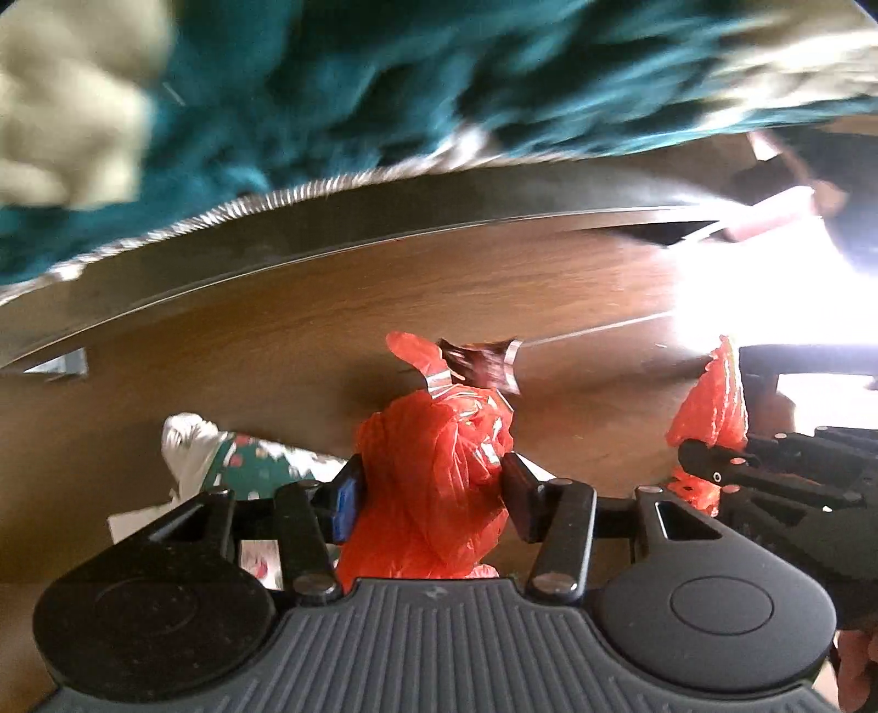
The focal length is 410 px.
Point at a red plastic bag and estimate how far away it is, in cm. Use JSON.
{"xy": [439, 483], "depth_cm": 11.4}
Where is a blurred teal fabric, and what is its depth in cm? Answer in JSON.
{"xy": [328, 82], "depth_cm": 5.1}
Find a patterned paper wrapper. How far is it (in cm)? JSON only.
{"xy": [253, 467], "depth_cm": 22.1}
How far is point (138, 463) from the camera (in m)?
0.268
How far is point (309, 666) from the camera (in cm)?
4.2
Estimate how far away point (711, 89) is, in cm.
6.1
